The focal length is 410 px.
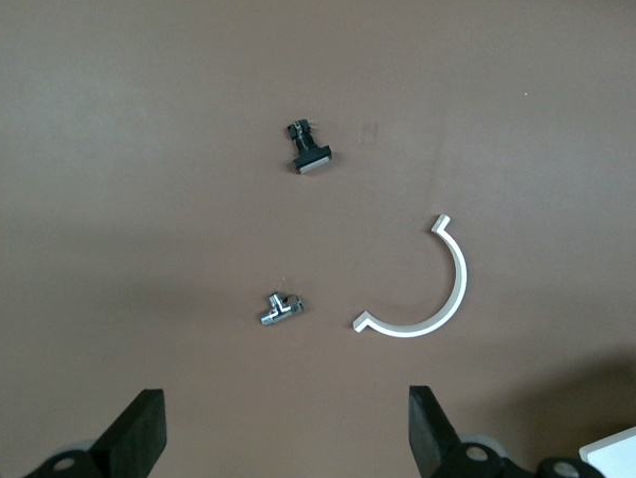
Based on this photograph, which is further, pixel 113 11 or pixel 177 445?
pixel 177 445

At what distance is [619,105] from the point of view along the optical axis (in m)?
0.550

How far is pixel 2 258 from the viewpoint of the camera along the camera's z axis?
1.803 feet

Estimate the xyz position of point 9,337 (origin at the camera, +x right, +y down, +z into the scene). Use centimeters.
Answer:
(-42.6, 13.6, 56.1)

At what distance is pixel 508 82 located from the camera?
54.3 cm

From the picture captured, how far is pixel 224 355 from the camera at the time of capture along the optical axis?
22.52 inches

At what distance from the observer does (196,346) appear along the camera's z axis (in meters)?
0.569

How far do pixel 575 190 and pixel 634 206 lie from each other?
8.6 centimetres

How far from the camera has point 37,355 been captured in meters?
0.565

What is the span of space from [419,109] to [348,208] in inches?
6.28

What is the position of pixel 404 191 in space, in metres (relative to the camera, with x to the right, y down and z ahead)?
(0.116, -0.064, 0.555)

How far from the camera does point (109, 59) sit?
52.6 cm

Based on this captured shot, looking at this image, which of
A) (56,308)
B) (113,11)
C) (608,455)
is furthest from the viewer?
(56,308)

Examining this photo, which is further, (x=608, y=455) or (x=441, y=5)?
(x=441, y=5)

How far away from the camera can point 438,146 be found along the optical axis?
550 millimetres

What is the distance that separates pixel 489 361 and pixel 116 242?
0.542 m

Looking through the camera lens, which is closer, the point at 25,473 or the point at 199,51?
the point at 199,51

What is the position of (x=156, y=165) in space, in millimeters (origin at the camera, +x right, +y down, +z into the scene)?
(-214, -96, 542)

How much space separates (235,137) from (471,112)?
0.313 meters

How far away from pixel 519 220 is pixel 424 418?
0.507 meters

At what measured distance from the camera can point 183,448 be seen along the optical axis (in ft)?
1.918

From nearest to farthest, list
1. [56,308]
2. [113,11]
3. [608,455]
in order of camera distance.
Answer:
[608,455]
[113,11]
[56,308]

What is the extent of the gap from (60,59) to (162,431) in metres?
0.554
